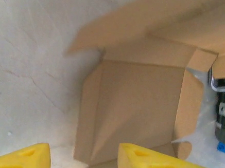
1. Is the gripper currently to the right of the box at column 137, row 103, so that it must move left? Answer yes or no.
no
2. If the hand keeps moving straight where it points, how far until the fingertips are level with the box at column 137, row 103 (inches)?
It's 7.3 inches.
